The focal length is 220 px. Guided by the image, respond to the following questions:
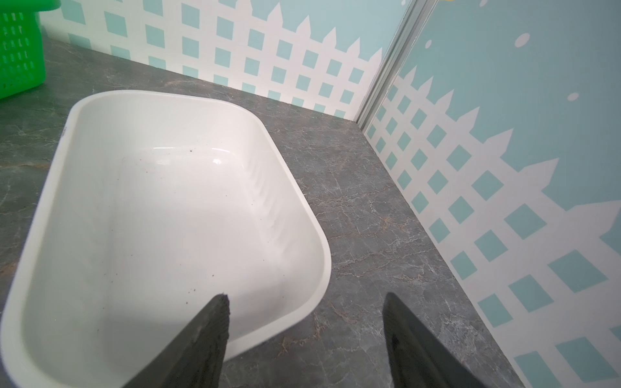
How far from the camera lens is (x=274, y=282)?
0.197 meters

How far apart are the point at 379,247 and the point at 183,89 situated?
0.405 meters

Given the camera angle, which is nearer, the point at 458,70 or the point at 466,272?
the point at 466,272

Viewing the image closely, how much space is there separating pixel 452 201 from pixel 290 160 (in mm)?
269

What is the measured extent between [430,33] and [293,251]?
1.597ft

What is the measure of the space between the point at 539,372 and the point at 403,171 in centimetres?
31.5

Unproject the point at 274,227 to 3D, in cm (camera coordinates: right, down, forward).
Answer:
(-3.2, 4.1, 22.8)

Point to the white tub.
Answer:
(188, 95)

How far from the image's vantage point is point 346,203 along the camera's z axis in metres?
0.317

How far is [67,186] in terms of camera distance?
5.53 inches

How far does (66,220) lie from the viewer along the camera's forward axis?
13.2cm

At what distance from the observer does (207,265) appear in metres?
0.189

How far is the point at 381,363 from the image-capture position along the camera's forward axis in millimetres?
183

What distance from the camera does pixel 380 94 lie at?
54.1cm

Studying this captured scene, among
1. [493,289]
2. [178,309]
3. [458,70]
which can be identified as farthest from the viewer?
[458,70]

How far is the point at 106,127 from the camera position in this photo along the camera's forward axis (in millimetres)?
207

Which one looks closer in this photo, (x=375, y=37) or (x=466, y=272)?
(x=466, y=272)

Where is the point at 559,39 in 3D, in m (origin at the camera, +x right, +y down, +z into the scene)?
(0.299, -0.160, 0.255)
